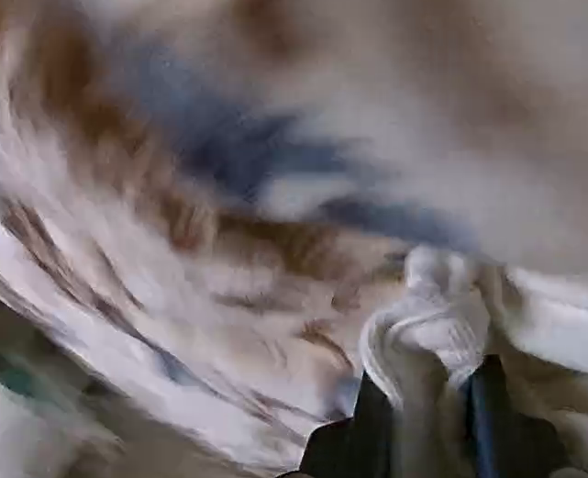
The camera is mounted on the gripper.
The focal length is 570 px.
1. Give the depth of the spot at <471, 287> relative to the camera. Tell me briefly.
Estimated at 11 cm.
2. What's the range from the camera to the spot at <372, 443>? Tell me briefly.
Its depth is about 9 cm.
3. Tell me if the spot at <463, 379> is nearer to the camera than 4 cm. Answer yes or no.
No.
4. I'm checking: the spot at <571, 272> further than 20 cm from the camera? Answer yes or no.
No.
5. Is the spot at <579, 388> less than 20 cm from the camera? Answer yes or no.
Yes.
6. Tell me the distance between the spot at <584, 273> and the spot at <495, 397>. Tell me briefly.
Just about 3 cm.
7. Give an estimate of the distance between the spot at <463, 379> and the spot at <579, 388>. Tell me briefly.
It's about 3 cm.
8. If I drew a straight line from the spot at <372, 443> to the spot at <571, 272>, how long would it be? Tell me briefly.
The distance is about 5 cm.
